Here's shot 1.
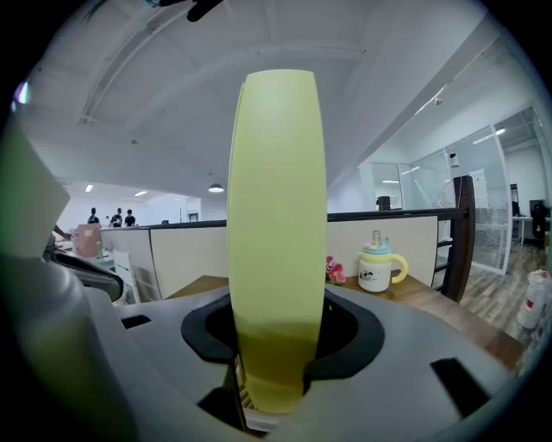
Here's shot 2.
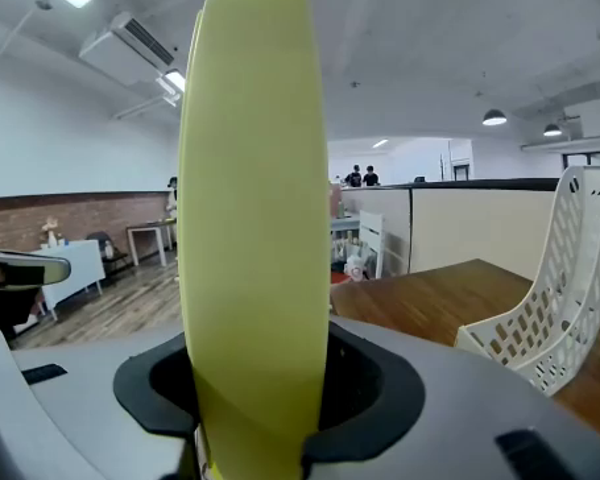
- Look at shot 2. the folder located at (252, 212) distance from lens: 0.06 meters.
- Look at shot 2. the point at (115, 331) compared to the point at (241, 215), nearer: The point at (241, 215).
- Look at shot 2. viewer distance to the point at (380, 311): 0.47 meters.
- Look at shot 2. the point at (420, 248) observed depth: 1.05 meters.
